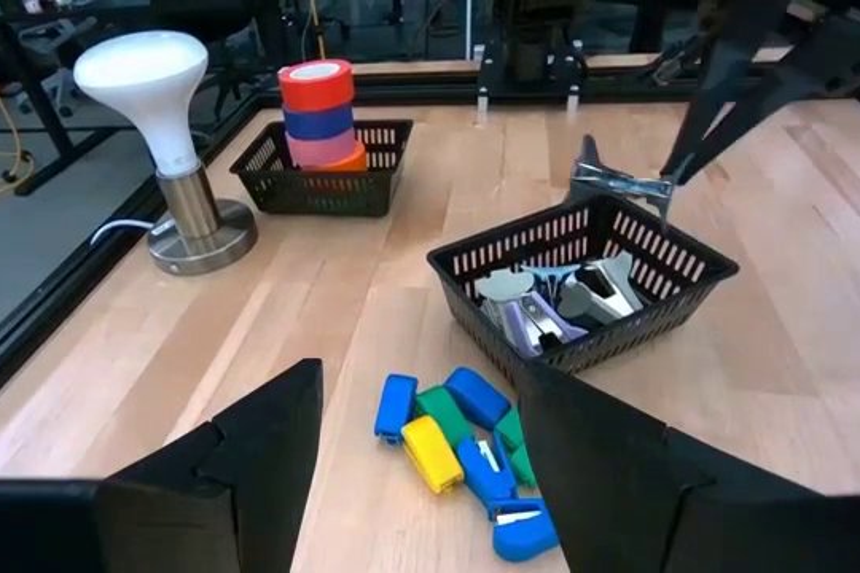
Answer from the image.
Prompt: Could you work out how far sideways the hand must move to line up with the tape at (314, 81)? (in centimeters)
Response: 5.7 to the left

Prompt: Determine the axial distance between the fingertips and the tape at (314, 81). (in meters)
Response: 0.357

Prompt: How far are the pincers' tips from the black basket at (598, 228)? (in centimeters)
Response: 33.4

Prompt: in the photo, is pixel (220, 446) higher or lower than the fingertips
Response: Lower.

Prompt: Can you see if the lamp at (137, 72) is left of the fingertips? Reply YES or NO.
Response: YES.

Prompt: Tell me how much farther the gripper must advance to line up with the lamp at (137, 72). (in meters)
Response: 0.288

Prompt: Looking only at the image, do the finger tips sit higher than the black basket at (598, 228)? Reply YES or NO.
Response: NO.

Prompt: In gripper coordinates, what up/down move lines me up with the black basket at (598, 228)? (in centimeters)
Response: 3.3 down

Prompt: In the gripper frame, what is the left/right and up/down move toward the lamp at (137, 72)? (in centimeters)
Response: 17.3 to the left; 7.7 up

